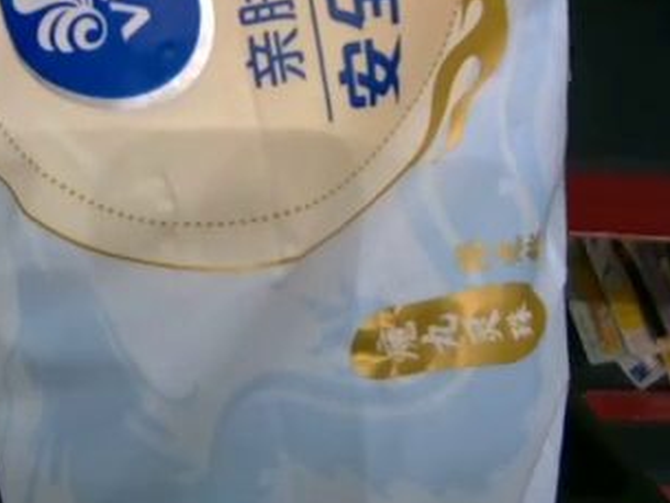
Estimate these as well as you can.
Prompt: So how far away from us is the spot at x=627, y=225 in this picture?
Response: The depth is 44.4 cm.

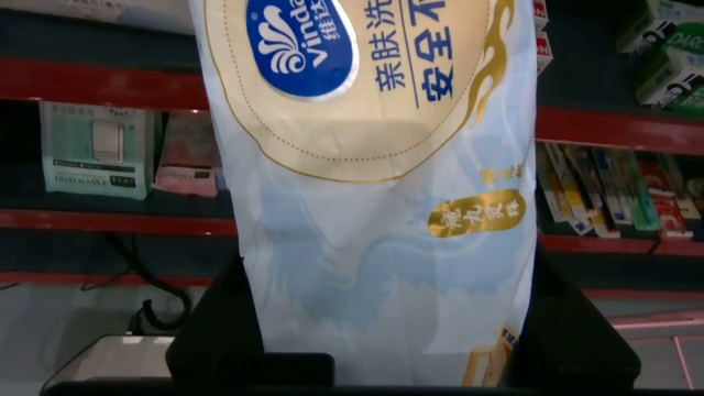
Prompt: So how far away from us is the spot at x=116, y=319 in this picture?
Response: The depth is 102.9 cm.

